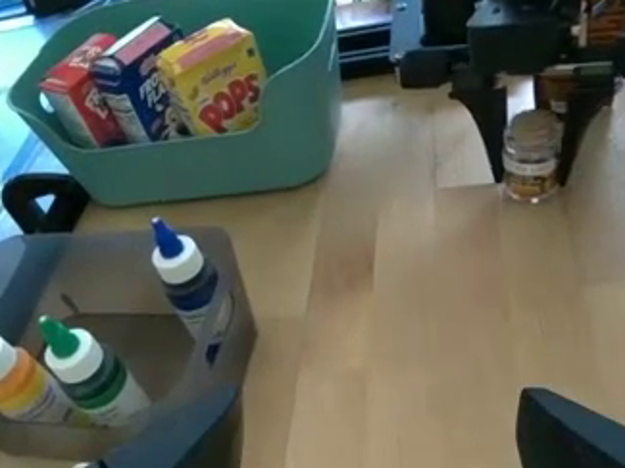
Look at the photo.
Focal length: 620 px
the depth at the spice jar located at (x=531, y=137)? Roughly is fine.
44 cm.
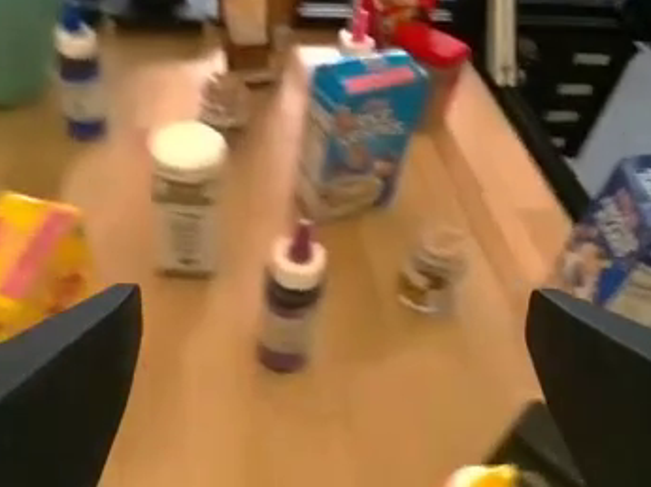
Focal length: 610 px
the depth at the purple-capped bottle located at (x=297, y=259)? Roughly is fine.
33 cm.
